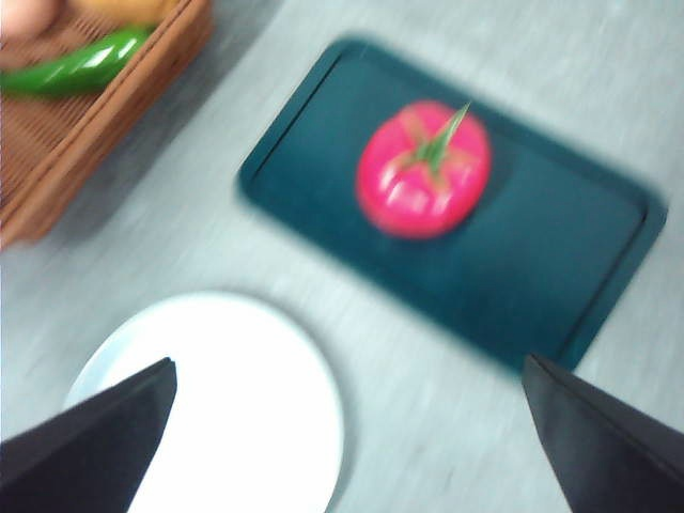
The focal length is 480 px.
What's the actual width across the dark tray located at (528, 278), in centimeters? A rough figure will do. About 15 centimeters, judging by the image.
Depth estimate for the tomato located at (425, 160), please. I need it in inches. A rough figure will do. The tomato located at (425, 160) sits about 11 inches away.
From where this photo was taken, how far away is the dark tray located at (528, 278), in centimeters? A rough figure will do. Close to 32 centimeters.
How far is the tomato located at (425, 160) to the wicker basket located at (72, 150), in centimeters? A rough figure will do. Roughly 22 centimeters in a straight line.
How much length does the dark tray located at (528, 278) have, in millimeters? Around 265 millimeters long.
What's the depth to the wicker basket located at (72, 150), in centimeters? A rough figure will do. About 31 centimeters.
